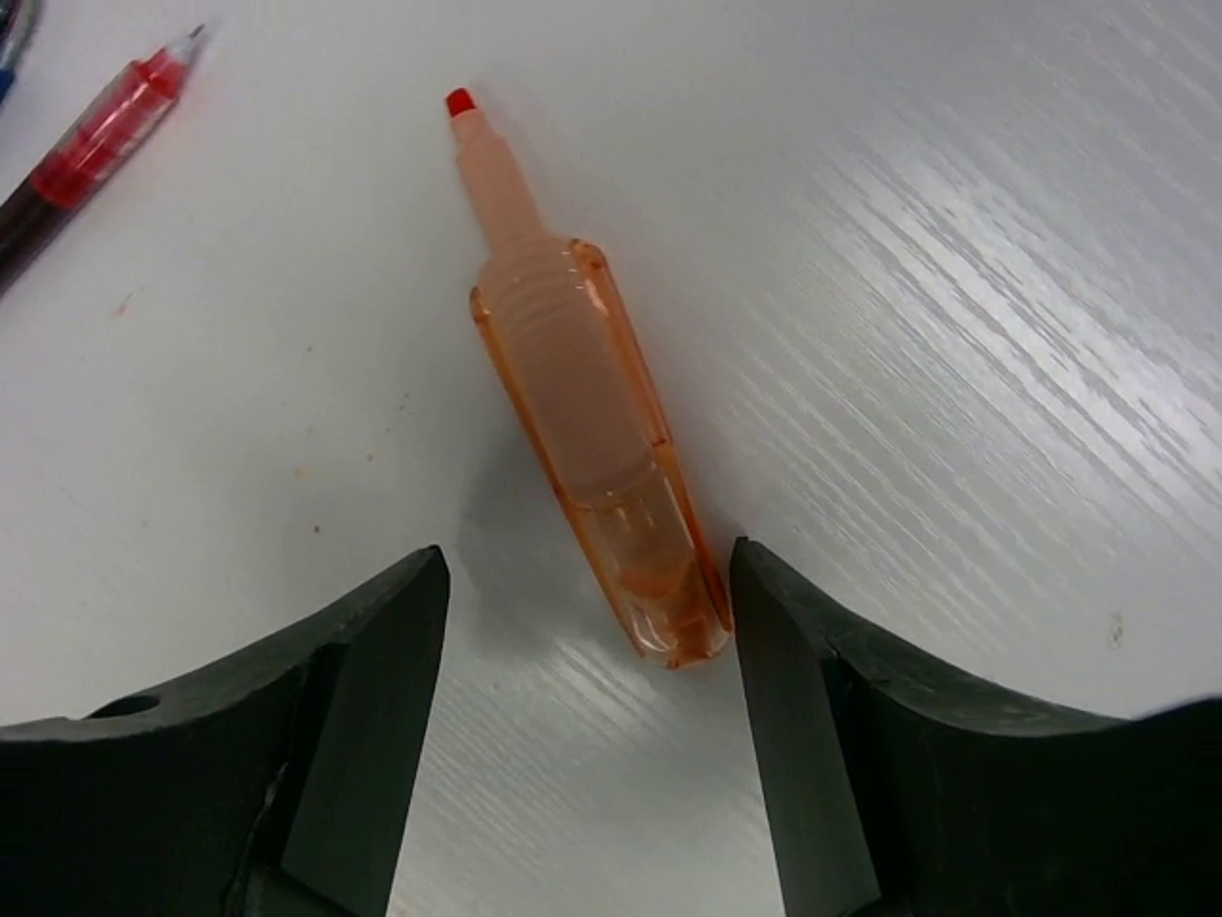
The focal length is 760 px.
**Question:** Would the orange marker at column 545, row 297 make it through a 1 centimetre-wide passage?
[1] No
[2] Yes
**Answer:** 1

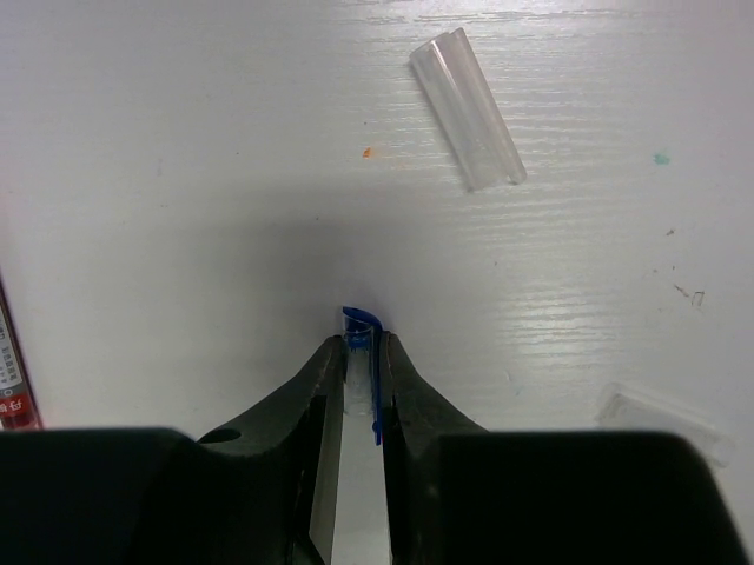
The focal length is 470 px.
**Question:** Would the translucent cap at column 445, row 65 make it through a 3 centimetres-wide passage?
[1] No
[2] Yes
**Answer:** 2

